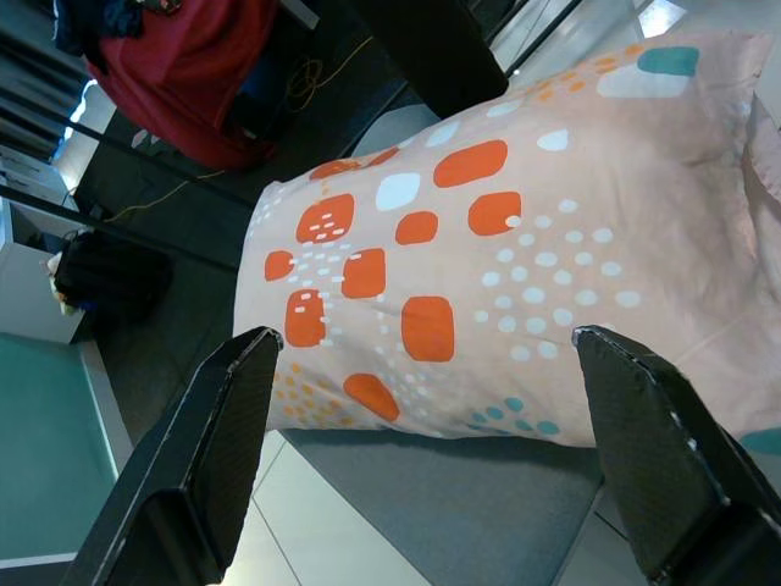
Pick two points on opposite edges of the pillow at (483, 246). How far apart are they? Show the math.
Physical size ≈ 60.3 cm
Edge pixels: (243, 257), (756, 234)
Apparent size = sqrt((756 - 243)^2 + (257 - 234)^2) = 514 px
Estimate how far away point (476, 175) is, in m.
0.500
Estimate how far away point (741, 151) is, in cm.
46.3
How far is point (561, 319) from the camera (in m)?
0.405
